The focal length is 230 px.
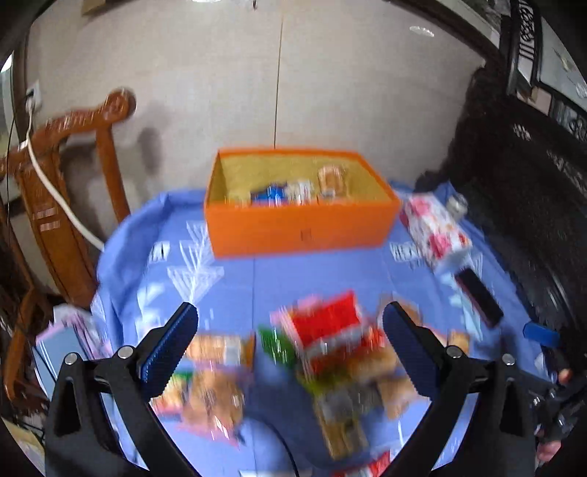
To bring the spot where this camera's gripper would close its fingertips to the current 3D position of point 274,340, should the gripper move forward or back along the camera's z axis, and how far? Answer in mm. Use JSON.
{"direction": "forward", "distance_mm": 122}

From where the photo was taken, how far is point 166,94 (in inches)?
13.31

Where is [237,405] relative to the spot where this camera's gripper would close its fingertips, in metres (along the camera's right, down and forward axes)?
(-0.062, 0.158, 0.079)

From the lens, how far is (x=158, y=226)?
0.427 m

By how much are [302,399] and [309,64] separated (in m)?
0.573

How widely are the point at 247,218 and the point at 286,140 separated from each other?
0.247 metres

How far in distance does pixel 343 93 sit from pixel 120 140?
0.521m

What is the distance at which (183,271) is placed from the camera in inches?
14.45

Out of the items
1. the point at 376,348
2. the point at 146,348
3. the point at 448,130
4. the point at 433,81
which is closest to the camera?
the point at 146,348

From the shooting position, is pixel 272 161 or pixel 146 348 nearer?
pixel 146 348

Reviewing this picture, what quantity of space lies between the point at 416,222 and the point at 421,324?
234 millimetres

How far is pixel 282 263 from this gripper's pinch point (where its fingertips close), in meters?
0.270

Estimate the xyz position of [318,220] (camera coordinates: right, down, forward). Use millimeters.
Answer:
(44, -34, 359)

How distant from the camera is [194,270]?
1.216 feet

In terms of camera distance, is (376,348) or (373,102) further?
(373,102)

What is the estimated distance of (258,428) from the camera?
207mm

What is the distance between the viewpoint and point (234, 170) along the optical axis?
0.494 m

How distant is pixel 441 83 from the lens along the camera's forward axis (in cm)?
37.6

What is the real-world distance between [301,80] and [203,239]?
383 millimetres

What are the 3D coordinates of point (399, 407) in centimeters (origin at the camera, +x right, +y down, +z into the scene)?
(14.2, 21.6, 20.8)

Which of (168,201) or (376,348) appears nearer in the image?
(376,348)

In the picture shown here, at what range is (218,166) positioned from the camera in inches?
17.21

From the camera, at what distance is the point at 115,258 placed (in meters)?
0.328

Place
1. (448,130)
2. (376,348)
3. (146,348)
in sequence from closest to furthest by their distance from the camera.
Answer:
(146,348), (376,348), (448,130)

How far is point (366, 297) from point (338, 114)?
388 mm

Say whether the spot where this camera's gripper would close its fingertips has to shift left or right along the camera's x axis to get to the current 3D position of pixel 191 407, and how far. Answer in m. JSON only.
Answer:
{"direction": "left", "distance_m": 0.116}

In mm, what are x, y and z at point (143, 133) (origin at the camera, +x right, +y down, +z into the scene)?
(-330, -243, 386)
